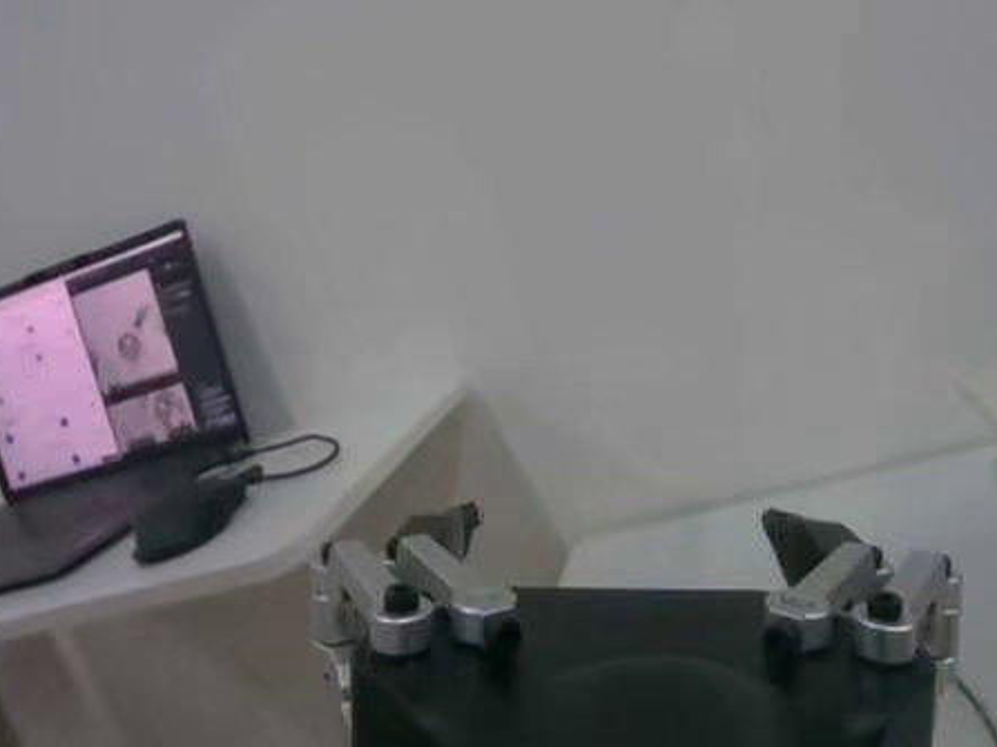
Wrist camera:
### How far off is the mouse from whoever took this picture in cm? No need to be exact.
53

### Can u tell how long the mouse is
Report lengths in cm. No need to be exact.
9

